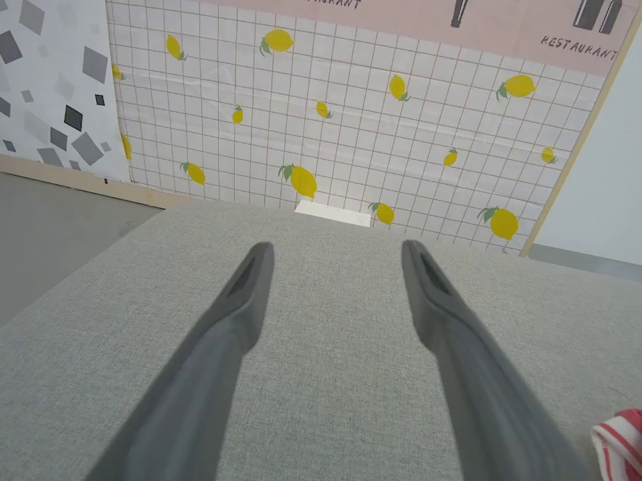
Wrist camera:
I want the one farther from the camera, the lemon-patterned wall panel located at <325, 101> or point <298, 250>.
=> the lemon-patterned wall panel located at <325, 101>
Which sits further from the lens, the garment located at <638, 445> or point <121, 131>?
=> point <121, 131>
Find the depth of point <410, 431>. [millimetres]
=> 216 millimetres
Which has the lower depth value, point <318, 68> or point <542, 365>?
=> point <542, 365>
If you measured straight from the lemon-patterned wall panel located at <325, 101> to point <57, 464> with a ruler, what would you get? [millimetres]
=> 845 millimetres
Answer this for the image: point <99, 295> closer to the camera than point <57, 464>? (yes/no)
=> no
Give the 3D distance separating point <298, 250> and the garment located at <638, 445>. [millimetres]
=> 316 millimetres
